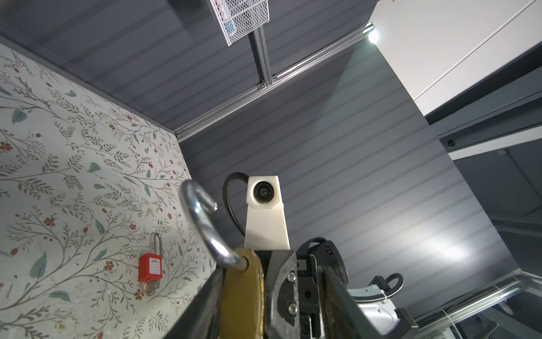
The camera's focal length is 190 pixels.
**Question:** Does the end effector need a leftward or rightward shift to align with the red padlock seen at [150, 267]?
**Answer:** Left

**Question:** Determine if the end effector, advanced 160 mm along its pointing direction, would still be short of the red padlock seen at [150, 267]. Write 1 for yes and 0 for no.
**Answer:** 1

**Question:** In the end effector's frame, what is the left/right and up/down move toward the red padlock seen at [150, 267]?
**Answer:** 237 mm to the left, 244 mm down

